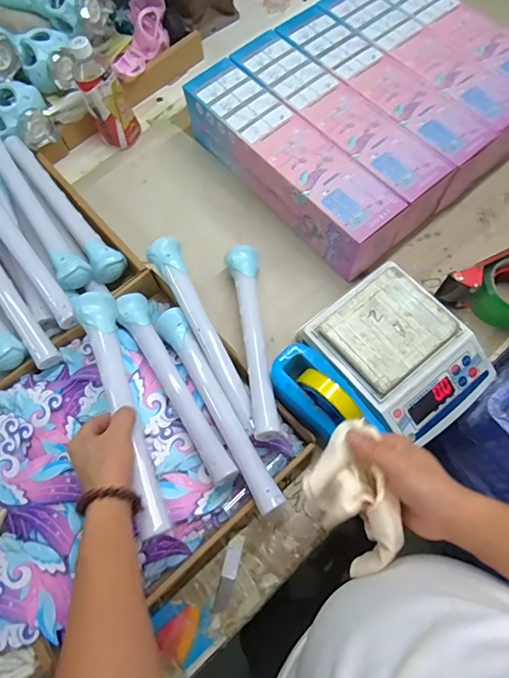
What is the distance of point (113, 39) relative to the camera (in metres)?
0.839

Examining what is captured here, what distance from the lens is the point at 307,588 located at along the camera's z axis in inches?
42.56

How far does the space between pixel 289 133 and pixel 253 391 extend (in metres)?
0.393

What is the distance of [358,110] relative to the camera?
659 mm

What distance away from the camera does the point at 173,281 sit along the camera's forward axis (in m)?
0.610

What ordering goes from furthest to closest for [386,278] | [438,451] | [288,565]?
[438,451]
[386,278]
[288,565]

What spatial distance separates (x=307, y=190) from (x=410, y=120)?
0.199 meters

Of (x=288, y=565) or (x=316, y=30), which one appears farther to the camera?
(x=316, y=30)

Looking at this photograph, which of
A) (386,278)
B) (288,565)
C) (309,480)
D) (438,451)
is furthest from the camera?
(438,451)

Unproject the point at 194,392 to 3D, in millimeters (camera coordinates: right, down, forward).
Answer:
(-81, 72, 578)

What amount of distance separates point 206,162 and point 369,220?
0.354 meters

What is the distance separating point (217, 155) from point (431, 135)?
1.189 ft

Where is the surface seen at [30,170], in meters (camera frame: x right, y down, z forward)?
(-0.371, -0.279, 0.706)

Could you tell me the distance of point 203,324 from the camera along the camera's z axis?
0.597 metres

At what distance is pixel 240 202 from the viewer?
754 millimetres

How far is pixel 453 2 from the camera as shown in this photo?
2.420ft

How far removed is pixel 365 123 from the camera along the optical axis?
25.58 inches

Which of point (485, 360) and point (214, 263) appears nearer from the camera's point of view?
point (485, 360)

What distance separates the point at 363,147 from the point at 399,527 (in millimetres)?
524

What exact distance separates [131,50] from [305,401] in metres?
0.748

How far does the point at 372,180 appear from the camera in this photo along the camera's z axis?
61.8 cm

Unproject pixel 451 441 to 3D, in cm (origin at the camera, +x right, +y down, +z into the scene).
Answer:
(30.3, 15.8, 65.6)
